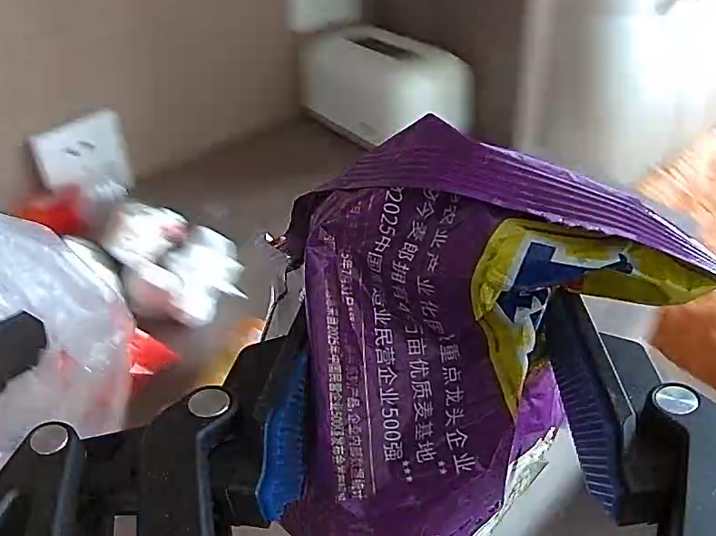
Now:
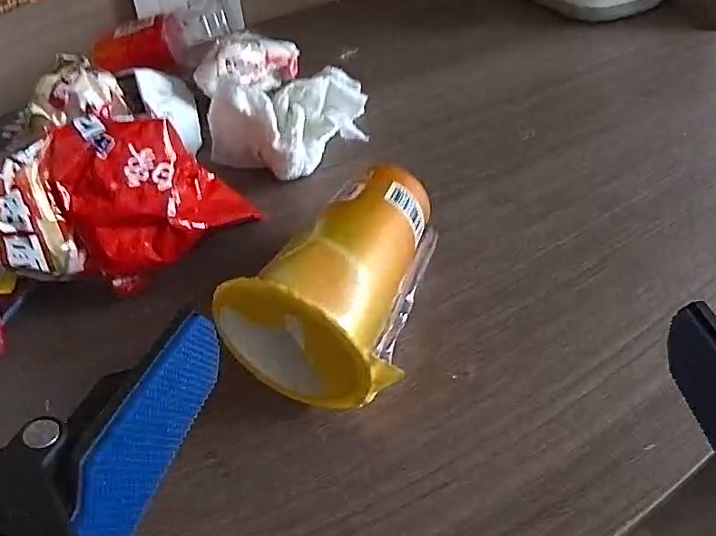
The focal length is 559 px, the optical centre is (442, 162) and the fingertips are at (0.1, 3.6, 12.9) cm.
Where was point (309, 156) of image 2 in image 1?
[205, 311]
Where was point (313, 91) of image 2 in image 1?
[200, 264]
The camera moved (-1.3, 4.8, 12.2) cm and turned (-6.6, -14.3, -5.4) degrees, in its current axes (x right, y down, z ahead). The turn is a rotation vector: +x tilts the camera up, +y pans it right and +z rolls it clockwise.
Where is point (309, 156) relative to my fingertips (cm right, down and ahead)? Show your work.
Match in image 1: (205, 311)
Lens distortion: too large to triangulate
Depth ≈ 27.0 cm
Right of the camera = (x − centre x) × depth ÷ focal length = (309 − 442) × 27.0 ÷ 559 = -6.4 cm
Down from the camera = (y − centre y) × depth ÷ focal length = (156 − 162) × 27.0 ÷ 559 = -0.3 cm
From the fingertips = (right, down, depth) − fingertips = (-6.4, -0.3, 27.0) − (0.1, 3.6, 12.9) = (-6.5, -3.9, 14.1) cm
Between the fingers? no
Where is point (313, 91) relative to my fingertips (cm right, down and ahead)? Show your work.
Match in image 1: (200, 264)
Lens distortion: too large to triangulate
Depth ≈ 26.5 cm
Right of the camera ≈ -6.3 cm
Down from the camera ≈ -3.5 cm
From the fingertips = (right, down, depth) − fingertips = (-6.3, -3.5, 26.5) − (0.1, 3.6, 12.9) = (-6.4, -7.1, 13.6) cm
Between the fingers? no
